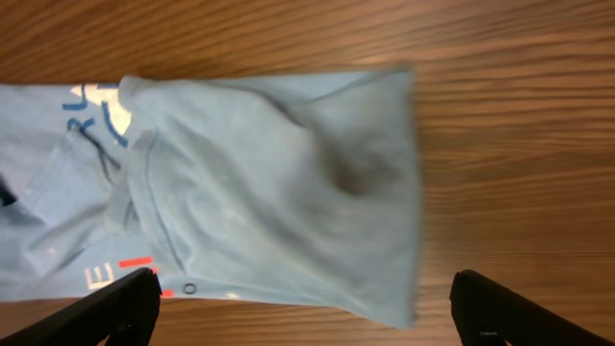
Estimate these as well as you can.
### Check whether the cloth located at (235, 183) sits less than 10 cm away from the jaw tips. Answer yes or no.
no

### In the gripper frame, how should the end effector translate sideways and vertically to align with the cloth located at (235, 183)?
left 5.7 cm, then down 4.2 cm

